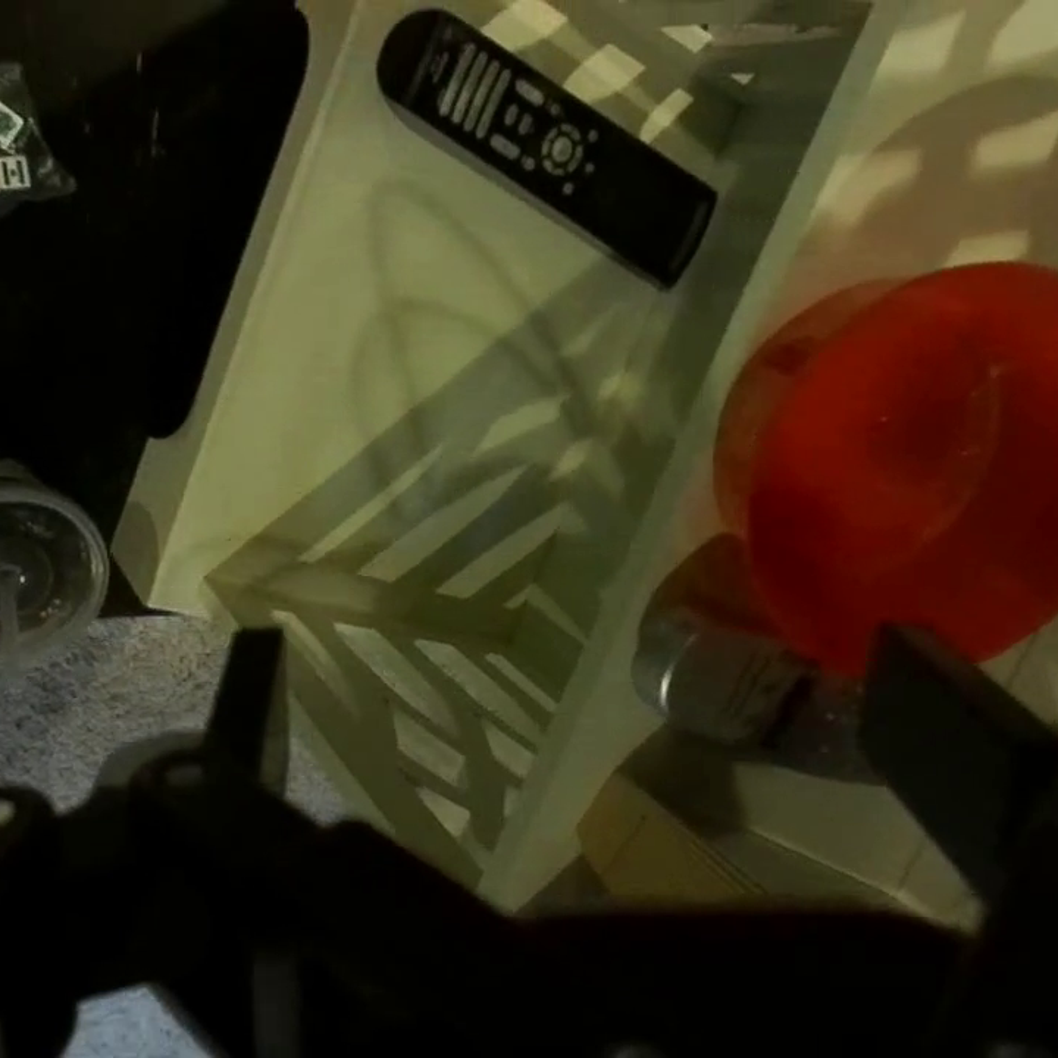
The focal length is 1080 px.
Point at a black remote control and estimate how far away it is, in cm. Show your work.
Position in the image: (479, 97)
Edges: (515, 184), (574, 98)
Size in the image = √((574 - 515)² + (184 - 98)²) = 104 px
True size ≈ 5.5 cm
Depth = focal length · true size / size in the image = 1080 · 5.5 / 104 = 57.1 cm
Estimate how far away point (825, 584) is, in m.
0.32
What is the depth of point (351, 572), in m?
0.66
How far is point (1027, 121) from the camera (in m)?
0.33
